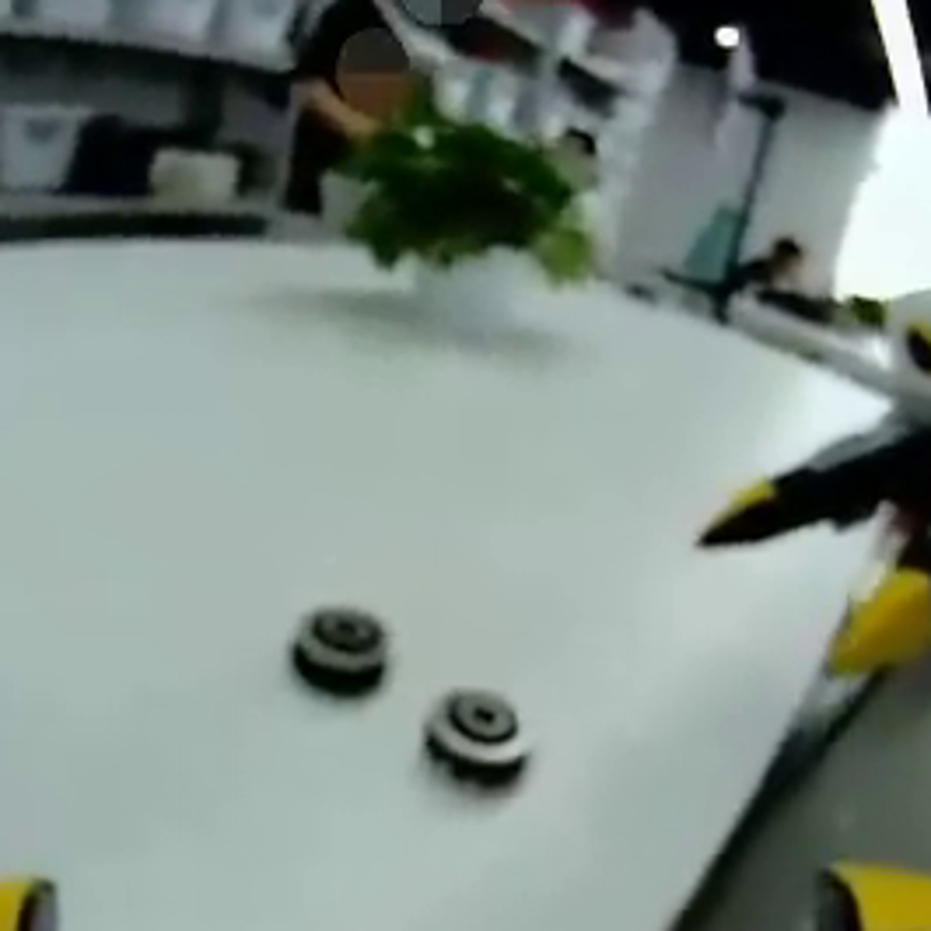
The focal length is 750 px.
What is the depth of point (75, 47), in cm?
201.9
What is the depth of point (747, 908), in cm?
25.5
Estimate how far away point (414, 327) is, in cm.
92.3
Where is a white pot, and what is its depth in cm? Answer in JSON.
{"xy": [477, 292], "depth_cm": 93.8}
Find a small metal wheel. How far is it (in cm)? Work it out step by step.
Position in the image: (477, 743)
Endpoints: (428, 721), (527, 754)
Size in pixels = sqrt((527 - 428)^2 + (754 - 721)^2) = 104 px
Physical size: about 4.1 cm
Depth = focal length * physical size / size in pixels = 750 * 4.1 / 104 = 29.6 cm
